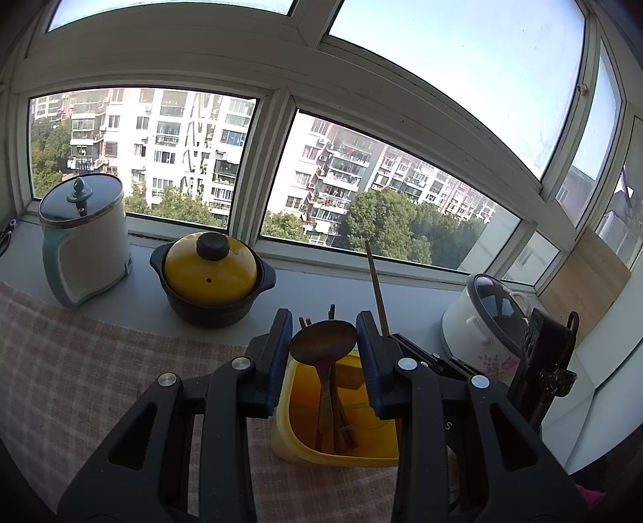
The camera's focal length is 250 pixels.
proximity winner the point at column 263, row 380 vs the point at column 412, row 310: The point at column 263, row 380.
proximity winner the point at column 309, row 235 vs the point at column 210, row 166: The point at column 210, row 166.
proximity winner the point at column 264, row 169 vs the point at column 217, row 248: The point at column 217, row 248.
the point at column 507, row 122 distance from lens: 45.8 cm.
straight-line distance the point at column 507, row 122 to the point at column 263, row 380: 75.9 cm.
